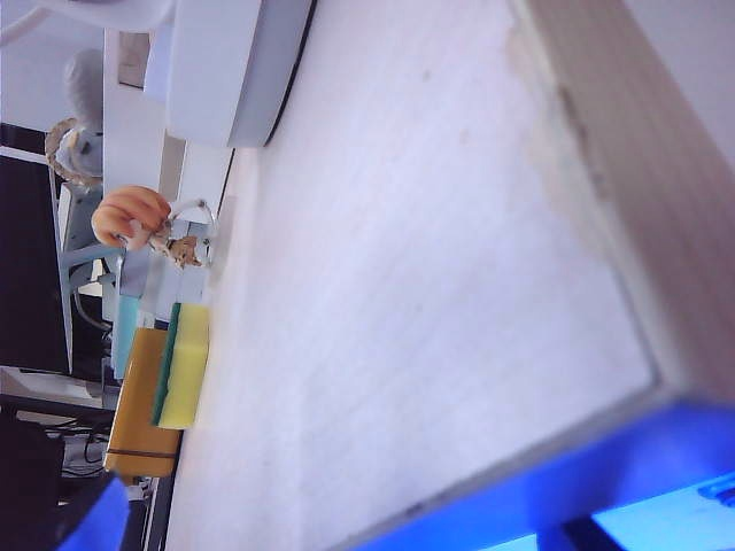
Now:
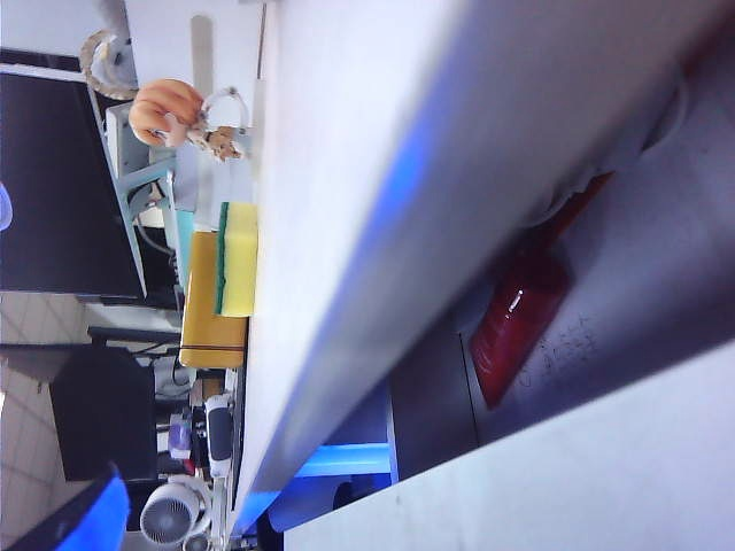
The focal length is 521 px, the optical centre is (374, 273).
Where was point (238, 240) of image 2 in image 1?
[187, 351]
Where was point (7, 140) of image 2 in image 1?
out of view
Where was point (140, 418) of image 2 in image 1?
[43, 499]
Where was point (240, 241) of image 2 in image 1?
[189, 352]
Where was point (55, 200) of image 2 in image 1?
out of view
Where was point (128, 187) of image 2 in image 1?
[71, 263]
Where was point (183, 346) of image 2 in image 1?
[110, 449]
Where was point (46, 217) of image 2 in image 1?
out of view
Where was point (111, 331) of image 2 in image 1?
[25, 401]
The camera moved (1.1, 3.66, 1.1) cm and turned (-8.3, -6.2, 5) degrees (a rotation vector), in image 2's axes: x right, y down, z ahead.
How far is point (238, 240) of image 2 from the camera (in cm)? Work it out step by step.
Match in image 1: (187, 351)
Lens distortion: small
Without the rotation = (187, 351) rotated by (8.3, 6.2, -5) degrees = (254, 287)
Disparity in y = 287 − 240 = 47 px
Pixels from centre = 287 − 273 = 14 px
Depth = (focal length × move down − pixels from centre × move ahead) ÷ disparity = (521 × 3.66 − 14 × 1.1) ÷ 47 = (1906.86 − 15.4) ÷ 47 = 1891.46 ÷ 47 = 40.2 cm
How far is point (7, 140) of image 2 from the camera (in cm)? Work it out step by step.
Match in image 1: out of view, so can't triangulate
Depth ≈ 64.2 cm
